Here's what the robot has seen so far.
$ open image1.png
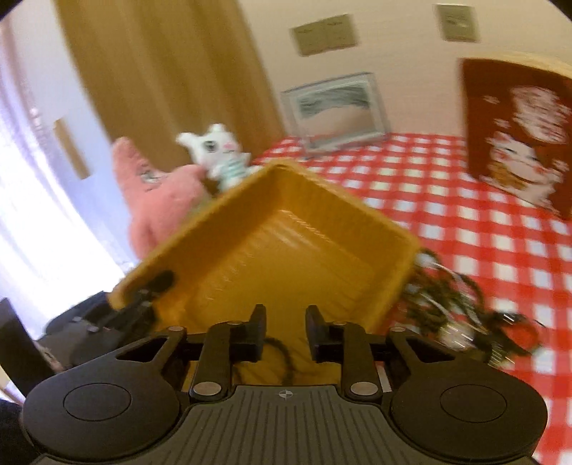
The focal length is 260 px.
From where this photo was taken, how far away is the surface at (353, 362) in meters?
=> Approx. 0.068 m.
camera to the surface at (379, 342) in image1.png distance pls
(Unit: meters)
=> Approx. 0.084 m.
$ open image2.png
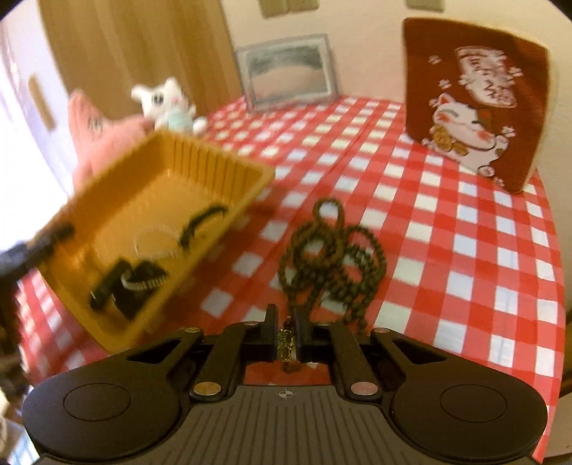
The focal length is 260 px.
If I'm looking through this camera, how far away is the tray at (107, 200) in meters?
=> Approx. 0.314 m.
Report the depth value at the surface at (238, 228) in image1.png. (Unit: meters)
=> Approx. 0.334 m.
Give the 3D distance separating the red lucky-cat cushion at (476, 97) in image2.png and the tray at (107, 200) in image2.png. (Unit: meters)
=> Approx. 0.535 m.
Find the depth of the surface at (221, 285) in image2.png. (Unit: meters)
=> Approx. 0.277 m.
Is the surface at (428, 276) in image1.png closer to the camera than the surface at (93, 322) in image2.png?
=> No.
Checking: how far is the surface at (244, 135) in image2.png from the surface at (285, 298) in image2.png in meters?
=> Approx. 0.409 m.
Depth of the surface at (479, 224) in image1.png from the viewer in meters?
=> Approx. 0.313 m.
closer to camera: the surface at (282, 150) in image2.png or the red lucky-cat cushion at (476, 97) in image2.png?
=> The red lucky-cat cushion at (476, 97) in image2.png.
